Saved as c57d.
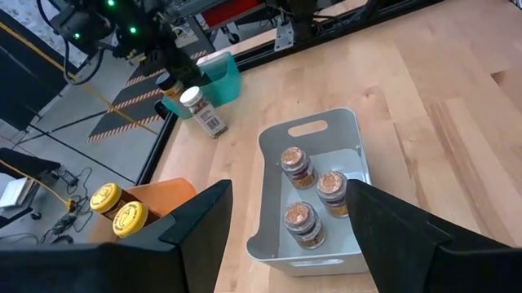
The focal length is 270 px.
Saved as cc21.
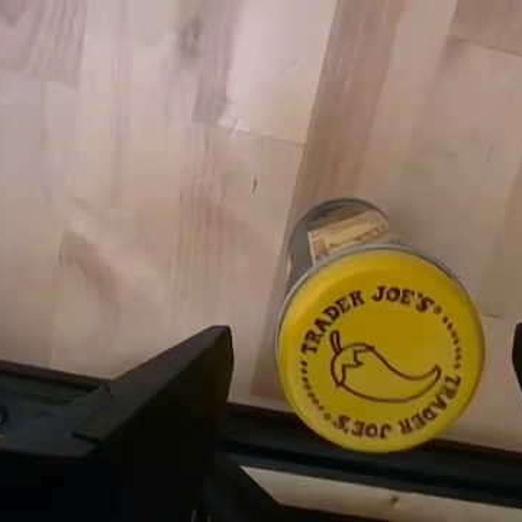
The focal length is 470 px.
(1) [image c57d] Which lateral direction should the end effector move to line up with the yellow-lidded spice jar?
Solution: Left
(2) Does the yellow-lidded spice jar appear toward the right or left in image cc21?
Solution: Right
